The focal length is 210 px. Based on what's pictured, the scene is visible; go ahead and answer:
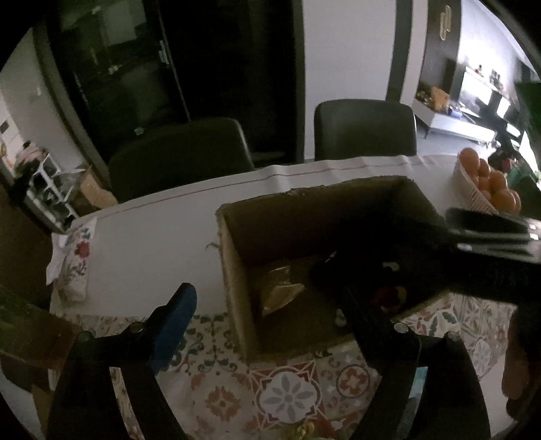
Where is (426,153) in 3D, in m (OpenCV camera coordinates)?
(1.679, -0.818, 1.621)

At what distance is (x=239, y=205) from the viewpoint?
0.204 meters

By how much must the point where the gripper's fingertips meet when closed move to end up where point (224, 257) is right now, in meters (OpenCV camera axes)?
(-0.037, -0.011, 0.043)

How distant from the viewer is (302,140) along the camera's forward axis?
4.282 ft

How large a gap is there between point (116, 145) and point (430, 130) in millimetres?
3150

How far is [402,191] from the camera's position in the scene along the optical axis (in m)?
0.225

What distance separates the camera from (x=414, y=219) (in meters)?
0.216

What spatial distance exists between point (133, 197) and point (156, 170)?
10.7 centimetres

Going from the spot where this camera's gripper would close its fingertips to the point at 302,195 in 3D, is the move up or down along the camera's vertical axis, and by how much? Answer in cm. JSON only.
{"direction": "up", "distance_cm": 7.1}

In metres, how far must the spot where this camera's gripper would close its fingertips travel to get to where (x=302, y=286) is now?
0.117

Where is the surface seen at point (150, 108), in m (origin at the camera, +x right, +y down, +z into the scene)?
(-0.759, -0.790, 1.017)

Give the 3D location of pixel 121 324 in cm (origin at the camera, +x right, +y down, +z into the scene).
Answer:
(-26.8, 17.1, 28.1)

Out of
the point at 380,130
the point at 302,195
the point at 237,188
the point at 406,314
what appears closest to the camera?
the point at 406,314

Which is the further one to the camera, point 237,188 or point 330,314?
point 237,188

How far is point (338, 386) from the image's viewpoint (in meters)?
0.216

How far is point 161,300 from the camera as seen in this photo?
308 mm

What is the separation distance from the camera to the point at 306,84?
97.8 centimetres

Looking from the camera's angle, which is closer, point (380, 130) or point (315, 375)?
point (315, 375)

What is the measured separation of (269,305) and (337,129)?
0.443 meters

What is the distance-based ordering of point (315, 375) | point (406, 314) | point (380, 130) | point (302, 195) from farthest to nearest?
point (380, 130), point (315, 375), point (302, 195), point (406, 314)

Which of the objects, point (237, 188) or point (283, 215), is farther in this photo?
point (237, 188)

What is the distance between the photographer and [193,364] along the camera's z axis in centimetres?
24.7

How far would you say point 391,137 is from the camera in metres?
0.489

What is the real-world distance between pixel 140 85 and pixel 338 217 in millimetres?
1382

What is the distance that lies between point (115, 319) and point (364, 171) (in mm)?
615

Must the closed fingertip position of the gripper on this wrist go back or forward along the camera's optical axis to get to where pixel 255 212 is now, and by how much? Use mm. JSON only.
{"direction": "forward", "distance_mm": 85}

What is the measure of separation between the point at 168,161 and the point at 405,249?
500mm
